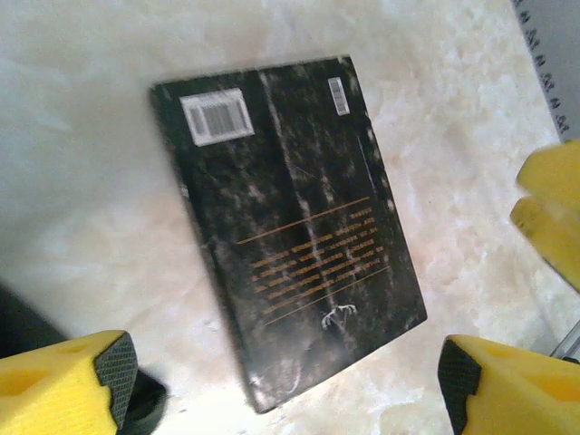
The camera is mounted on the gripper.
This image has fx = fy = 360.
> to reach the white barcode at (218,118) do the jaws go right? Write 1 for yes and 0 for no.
0
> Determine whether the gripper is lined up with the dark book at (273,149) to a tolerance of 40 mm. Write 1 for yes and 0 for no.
1
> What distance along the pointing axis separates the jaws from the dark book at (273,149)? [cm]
Only counting the approach direction, the dark book at (273,149) is forward of the fingertip plane by 15.8 cm.
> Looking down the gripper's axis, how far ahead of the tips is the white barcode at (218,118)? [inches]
The fingertips would draw even with the white barcode at (218,118) after a forward move of 6.1 in.
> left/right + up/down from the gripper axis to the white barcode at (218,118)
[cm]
To line the gripper up with the white barcode at (218,118) in its own frame, it should move 4.2 cm to the left and 3.2 cm up.
